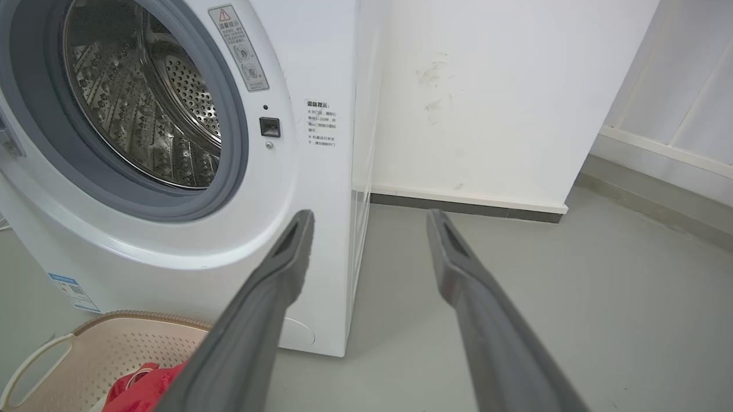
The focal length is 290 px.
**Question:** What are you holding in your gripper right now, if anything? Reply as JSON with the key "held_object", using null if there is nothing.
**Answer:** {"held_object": null}

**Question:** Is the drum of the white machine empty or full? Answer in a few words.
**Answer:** it looks empty

**Question:** Does point <675, 105> or the clothes near <143, 390> sit farther from the camera? Tell me briefly.
**Answer:** Point <675, 105>, I'd say.

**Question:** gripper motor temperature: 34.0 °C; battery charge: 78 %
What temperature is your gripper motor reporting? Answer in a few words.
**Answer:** 34.0 °C

**Question:** hey which is further back, the basket near <100, 344> or point <490, 208>
Answer in a sentence.
**Answer:** Point <490, 208> is farther.

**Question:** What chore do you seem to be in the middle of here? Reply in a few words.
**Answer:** doing the laundry

